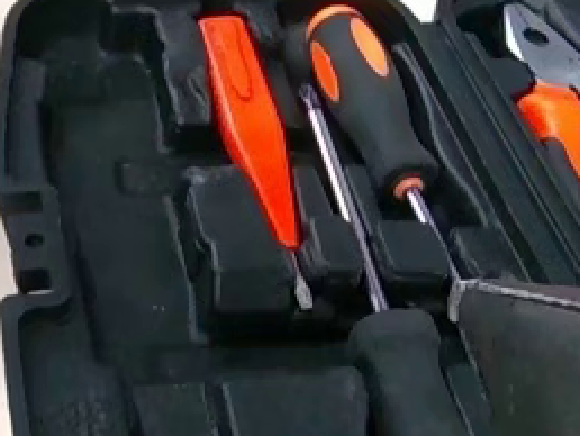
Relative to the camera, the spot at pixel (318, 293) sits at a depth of 24cm.
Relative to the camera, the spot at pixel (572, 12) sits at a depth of 34cm.
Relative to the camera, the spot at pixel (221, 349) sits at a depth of 23cm.
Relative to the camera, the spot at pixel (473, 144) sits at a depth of 28cm.
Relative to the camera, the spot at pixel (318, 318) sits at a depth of 24cm.
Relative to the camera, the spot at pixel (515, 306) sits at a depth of 9cm.
